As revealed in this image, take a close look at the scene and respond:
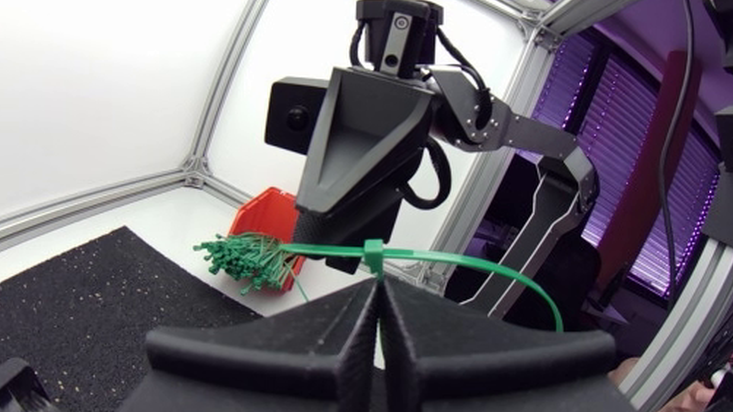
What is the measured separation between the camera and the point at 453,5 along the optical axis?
699mm

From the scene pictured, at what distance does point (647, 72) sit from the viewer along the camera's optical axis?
6.098 feet

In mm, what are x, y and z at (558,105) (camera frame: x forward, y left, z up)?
(2218, -1515, 786)

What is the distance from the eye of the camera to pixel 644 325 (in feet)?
6.877

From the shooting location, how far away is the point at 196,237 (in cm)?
63.5

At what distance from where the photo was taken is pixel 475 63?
28.69 inches

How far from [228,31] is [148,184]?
444 millimetres

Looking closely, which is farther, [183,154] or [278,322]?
[183,154]

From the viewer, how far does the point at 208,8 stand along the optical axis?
61.0 centimetres

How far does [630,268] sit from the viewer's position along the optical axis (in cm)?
170.6

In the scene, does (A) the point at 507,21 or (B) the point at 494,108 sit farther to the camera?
(A) the point at 507,21

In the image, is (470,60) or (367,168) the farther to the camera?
(470,60)

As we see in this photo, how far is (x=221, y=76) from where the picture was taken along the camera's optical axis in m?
0.787

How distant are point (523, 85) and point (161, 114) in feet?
2.858

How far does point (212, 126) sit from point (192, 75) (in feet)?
0.570

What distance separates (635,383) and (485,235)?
1.613m

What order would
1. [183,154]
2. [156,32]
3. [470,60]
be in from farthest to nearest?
[183,154] → [470,60] → [156,32]

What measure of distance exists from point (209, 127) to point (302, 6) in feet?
1.365

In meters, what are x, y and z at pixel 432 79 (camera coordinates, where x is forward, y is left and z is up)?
(0.231, -0.049, 0.094)

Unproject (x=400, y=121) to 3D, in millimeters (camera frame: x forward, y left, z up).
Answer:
(149, -16, 39)

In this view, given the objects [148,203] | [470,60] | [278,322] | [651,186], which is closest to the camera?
[278,322]

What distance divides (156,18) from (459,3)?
69.9cm

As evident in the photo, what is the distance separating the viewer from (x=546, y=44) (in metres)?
0.652
